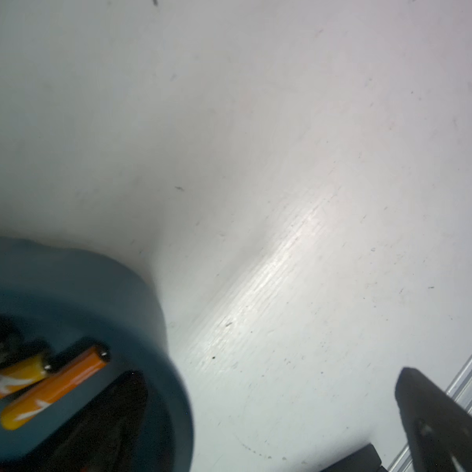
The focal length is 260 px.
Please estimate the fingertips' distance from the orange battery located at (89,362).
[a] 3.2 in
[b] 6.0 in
[a]

